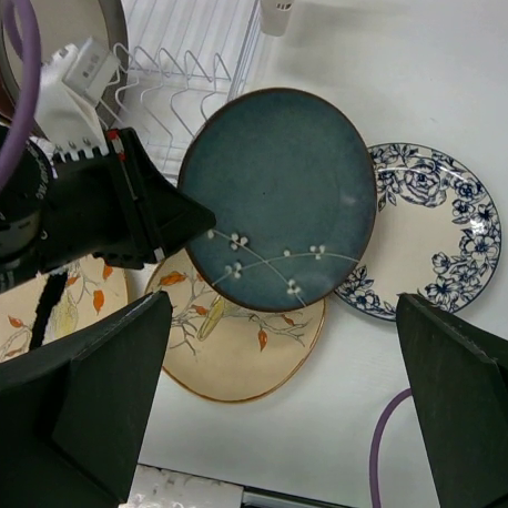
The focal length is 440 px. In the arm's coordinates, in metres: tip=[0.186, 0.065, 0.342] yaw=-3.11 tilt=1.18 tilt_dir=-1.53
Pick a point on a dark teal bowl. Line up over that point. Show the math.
Dark teal bowl: pixel (278, 163)
Where the gripper would land: (296, 357)
Offset right in the image ≈ -0.014 m
Offset up in the image ≈ 0.183 m
Image right, in the arm's axes = (cos(yaw), sin(yaw)) = (cos(-3.11), sin(-3.11)) = (-1.000, -0.032)
Image up, in the arm's axes = (-sin(yaw), cos(yaw)) = (0.032, -1.000)
Move = offset right * image right + offset up * image up = -0.014 * (-1.000, -0.032) + 0.183 * (0.032, -1.000) = (0.020, -0.183) m
Target = tip + move = (0.186, 0.065) + (0.020, -0.183) = (0.206, -0.118) m
Distance to move = sqrt(0.020^2 + (-0.183)^2) = 0.184 m
Already lined up (within 0.02 m)? 0.184 >= 0.02, so no
